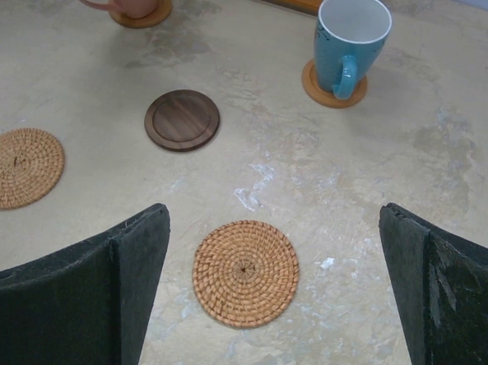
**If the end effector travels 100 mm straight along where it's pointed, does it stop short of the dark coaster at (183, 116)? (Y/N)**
Y

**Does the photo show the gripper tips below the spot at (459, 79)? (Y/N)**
Y

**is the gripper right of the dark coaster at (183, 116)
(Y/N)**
Y

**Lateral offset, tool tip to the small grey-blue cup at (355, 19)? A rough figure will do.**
93 mm right

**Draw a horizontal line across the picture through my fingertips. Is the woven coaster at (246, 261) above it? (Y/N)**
N

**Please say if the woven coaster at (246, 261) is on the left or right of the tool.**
left

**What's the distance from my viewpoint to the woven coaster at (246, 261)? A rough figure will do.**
around 364 mm

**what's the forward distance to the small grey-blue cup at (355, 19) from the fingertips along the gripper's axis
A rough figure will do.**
around 325 mm

